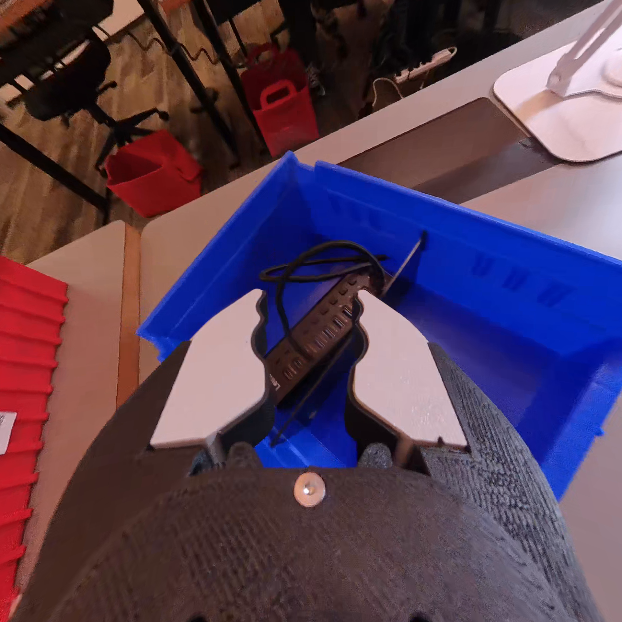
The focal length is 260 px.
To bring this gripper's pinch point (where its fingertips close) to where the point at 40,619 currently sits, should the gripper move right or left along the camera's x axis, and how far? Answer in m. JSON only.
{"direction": "left", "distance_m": 0.040}

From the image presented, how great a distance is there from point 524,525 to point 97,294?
0.47 metres

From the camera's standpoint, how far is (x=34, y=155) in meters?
1.49

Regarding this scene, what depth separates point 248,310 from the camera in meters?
0.11

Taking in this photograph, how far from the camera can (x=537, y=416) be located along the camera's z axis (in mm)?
191

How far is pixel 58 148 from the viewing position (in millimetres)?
2430

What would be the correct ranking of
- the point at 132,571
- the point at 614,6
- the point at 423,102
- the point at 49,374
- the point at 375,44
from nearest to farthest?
the point at 132,571, the point at 614,6, the point at 49,374, the point at 423,102, the point at 375,44

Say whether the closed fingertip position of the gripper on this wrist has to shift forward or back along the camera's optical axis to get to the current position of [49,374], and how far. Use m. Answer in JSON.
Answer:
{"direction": "forward", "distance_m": 0.186}

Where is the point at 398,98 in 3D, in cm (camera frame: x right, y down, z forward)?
(46.9, -114.4, 140.3)

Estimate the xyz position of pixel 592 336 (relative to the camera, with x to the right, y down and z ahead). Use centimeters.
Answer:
(19.4, 1.8, 18.0)

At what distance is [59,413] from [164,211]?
5.361 feet

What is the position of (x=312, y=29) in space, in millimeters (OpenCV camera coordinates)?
(6, -1525, 1414)

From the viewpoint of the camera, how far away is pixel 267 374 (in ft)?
0.26

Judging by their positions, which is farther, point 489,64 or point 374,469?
point 489,64

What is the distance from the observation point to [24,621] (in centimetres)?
3.8

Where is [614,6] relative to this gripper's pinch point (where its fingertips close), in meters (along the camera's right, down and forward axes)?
(0.252, -0.243, 0.072)

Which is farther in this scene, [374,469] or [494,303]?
[494,303]

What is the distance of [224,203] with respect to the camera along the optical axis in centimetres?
39.7

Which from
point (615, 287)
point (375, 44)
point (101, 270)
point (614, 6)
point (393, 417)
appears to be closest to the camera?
point (393, 417)

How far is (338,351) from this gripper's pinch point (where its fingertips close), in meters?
0.11

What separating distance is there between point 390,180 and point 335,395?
0.27 m

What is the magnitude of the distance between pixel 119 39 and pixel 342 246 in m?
4.80

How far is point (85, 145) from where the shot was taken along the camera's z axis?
2288mm

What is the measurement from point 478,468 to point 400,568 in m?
0.03

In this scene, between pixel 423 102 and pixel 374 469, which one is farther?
pixel 423 102

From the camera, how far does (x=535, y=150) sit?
0.928 ft

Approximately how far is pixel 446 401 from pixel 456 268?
6.99 inches
